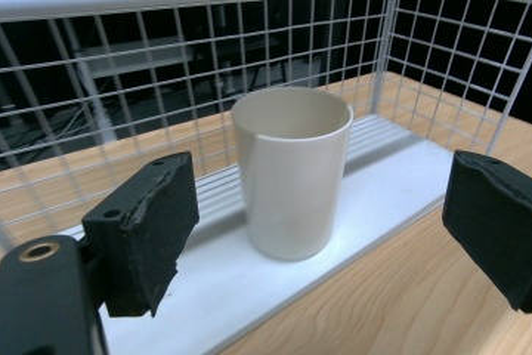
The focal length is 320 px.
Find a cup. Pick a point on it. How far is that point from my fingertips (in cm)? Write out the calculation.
Where the fingertips would meet: at (314, 163), depth ≈ 10.8 cm
Cup: at (291, 122), depth ≈ 23.6 cm
Forward = object depth − fingertip depth = 23.6 − 10.8 = 12.8 cm
Right of the fingertips ≈ -1.1 cm
Down from the fingertips ≈ -3.6 cm
Distance = √(forward² + right² + down²) = √(12.8² + (-1.1)² + (-3.6)²) = 13.3 cm
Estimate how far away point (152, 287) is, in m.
0.074
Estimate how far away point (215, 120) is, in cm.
44.3
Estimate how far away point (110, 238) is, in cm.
6.5
